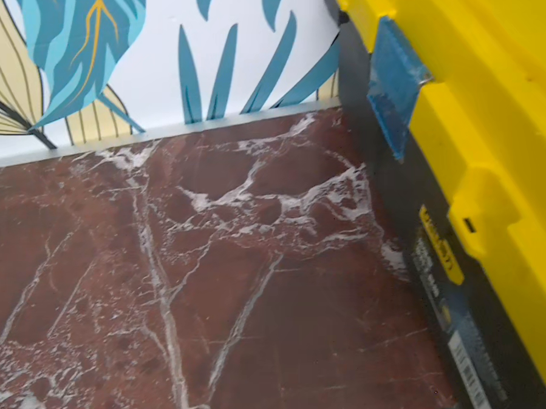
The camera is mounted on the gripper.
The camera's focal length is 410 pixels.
- Work out whether the point at x=88, y=330 or the point at x=418, y=35 is the more distant one.
= point at x=88, y=330
- What's the camera's distance to the point at x=280, y=77? (Unit: millimeters) Digits only.
= 468
- Quick one: the point at x=502, y=359 nearer the lens than the point at x=176, y=371? Reply YES or NO.
= YES
- Depth of the point at x=436, y=264 from the viewer? (Unit: millimeters) Digits only.
= 262
